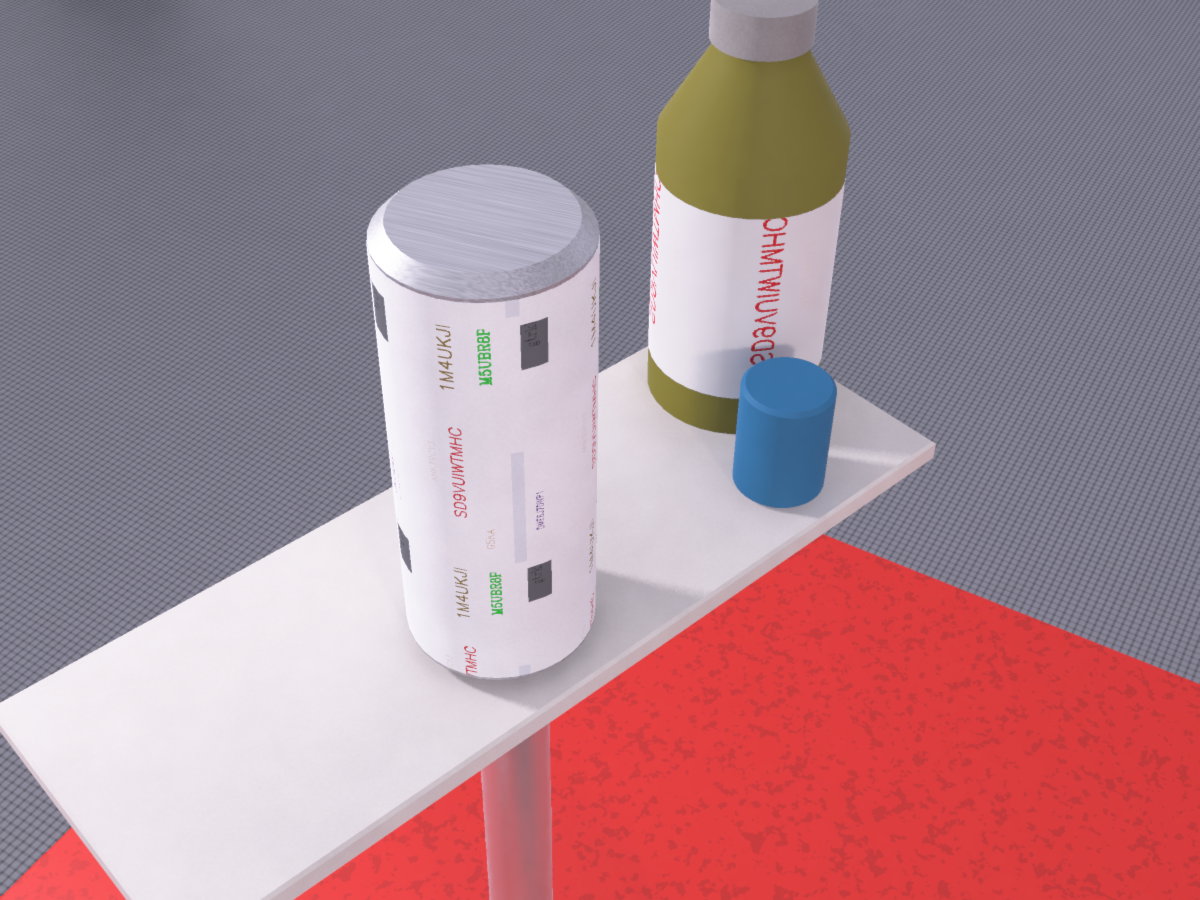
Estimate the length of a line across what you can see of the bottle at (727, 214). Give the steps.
True size ~ 5.6 cm
Endpoints: (653, 211), (839, 220)
Size in the image = sqrt((839 - 653)**2 + (220 - 211)**2) = 186 px
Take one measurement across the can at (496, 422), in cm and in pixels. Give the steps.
True size ~ 5.1 cm
Endpoints: (386, 422), (597, 422)
Size in the image = 597 - 386 = 211 px
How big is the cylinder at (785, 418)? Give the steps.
True size ~ 4.6 cm
Endpoints: (777, 507), (791, 357)
Size in the image = sqrt((791 - 777)**2 + (507 - 357)**2) = 151 px
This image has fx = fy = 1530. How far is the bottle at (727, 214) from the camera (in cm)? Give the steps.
Distance = focal length * true size / size in the image = 1530 * 5.6 / 186 = 46.1 cm
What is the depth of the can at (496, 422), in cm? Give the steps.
Distance = focal length * true size / size in the image = 1530 * 5.1 / 211 = 37.0 cm
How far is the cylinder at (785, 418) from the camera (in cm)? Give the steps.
Distance = focal length * true size / size in the image = 1530 * 4.6 / 151 = 46.6 cm
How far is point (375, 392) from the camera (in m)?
2.01
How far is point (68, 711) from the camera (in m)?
0.41
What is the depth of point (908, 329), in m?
2.12
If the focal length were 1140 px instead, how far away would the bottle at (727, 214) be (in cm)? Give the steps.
Distance = focal length * true size / size in the image = 1140 * 5.6 / 186 = 34.3 cm
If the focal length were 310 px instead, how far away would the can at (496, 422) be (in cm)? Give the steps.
Distance = focal length * true size / size in the image = 310 * 5.1 / 211 = 7.5 cm
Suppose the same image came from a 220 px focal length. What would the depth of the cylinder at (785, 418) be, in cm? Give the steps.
Distance = focal length * true size / size in the image = 220 * 4.6 / 151 = 6.7 cm
